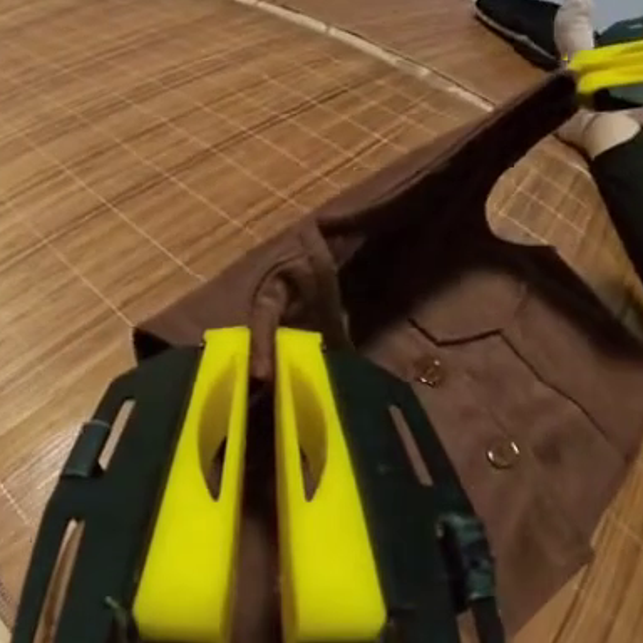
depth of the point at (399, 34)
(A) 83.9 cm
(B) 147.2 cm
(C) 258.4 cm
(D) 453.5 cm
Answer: A
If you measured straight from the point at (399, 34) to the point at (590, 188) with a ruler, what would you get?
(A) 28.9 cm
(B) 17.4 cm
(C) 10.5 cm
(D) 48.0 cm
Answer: D
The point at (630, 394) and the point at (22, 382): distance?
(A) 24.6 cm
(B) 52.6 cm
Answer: B
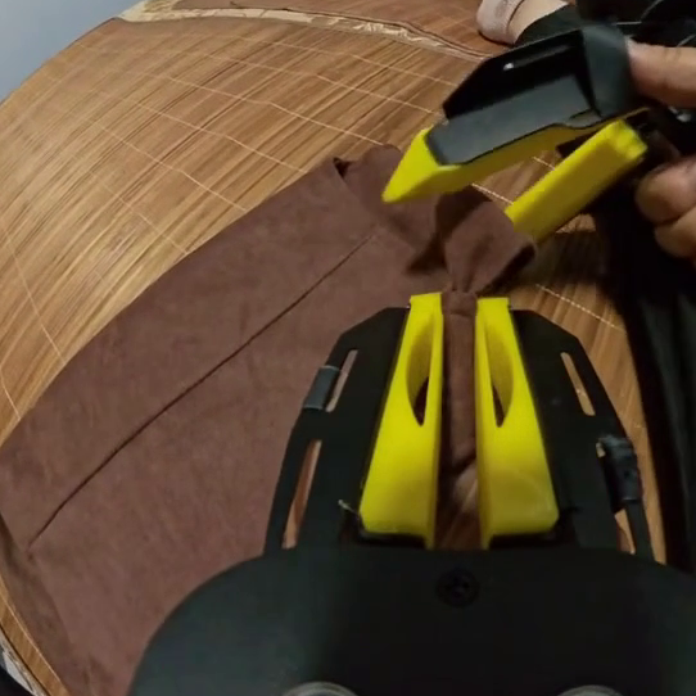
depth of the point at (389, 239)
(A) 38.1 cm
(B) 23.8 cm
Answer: B
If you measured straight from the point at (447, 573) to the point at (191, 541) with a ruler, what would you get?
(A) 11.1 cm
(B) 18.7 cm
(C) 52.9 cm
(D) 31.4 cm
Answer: B
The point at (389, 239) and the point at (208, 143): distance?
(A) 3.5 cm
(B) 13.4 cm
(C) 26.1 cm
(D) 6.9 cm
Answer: C
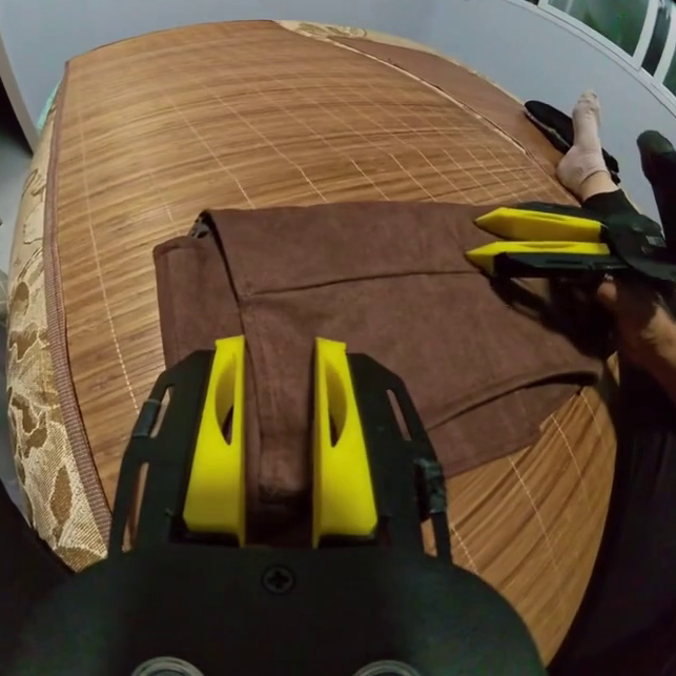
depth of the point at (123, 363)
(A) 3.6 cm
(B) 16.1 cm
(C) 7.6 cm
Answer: B
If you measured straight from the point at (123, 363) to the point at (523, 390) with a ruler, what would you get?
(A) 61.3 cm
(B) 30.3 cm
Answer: B
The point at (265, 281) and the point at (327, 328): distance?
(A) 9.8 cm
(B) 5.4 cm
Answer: B
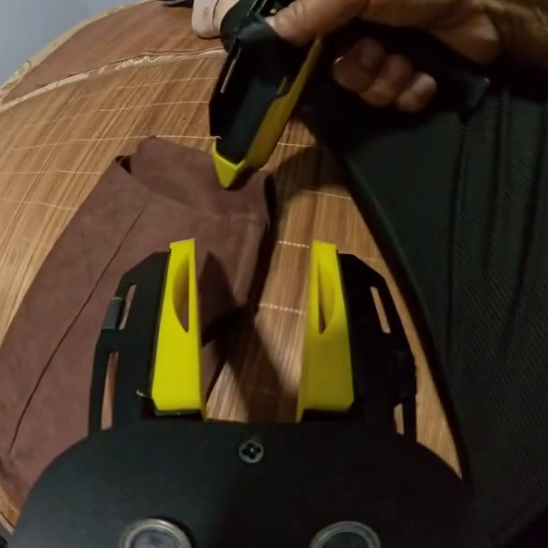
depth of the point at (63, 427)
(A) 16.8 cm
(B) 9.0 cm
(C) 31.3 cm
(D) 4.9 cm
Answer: A
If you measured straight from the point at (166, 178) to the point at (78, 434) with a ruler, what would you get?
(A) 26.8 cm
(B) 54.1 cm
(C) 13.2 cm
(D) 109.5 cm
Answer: A
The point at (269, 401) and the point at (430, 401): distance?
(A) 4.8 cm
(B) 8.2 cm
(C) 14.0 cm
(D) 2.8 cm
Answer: C
